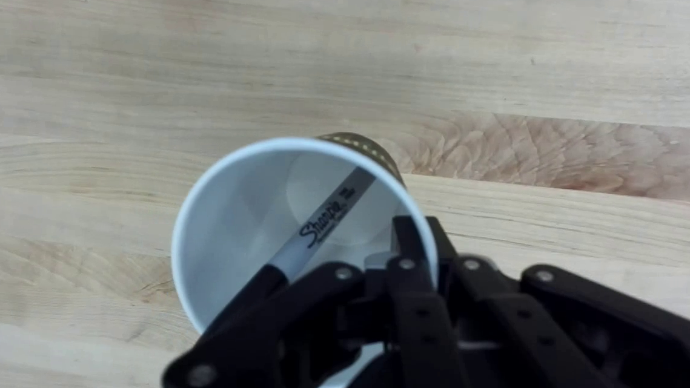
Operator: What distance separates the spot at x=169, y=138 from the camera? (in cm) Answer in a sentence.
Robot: The spot at x=169, y=138 has a depth from the camera of 30.6 centimetres.
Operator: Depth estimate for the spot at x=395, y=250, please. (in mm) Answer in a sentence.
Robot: The spot at x=395, y=250 appears at a camera distance of 145 millimetres.
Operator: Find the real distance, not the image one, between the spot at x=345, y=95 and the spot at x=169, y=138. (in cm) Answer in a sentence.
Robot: The distance from the spot at x=345, y=95 to the spot at x=169, y=138 is 12.7 centimetres.
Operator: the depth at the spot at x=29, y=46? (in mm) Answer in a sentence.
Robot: The depth of the spot at x=29, y=46 is 303 millimetres.
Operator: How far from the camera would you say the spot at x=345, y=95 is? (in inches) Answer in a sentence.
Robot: The camera is separated from the spot at x=345, y=95 by 11.0 inches.
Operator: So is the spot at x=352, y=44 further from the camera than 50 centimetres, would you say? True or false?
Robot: false
